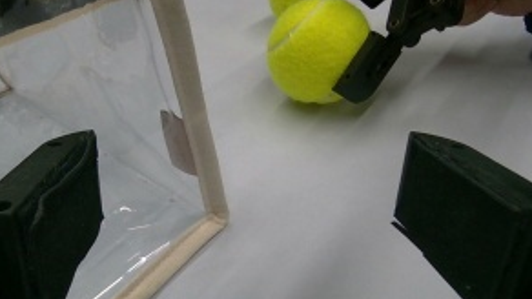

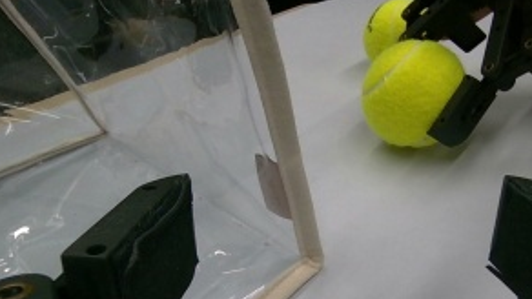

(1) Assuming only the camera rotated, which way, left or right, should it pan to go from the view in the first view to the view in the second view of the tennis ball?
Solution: Left
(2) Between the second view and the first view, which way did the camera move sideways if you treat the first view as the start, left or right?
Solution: Left
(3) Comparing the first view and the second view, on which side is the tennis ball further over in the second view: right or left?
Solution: Right
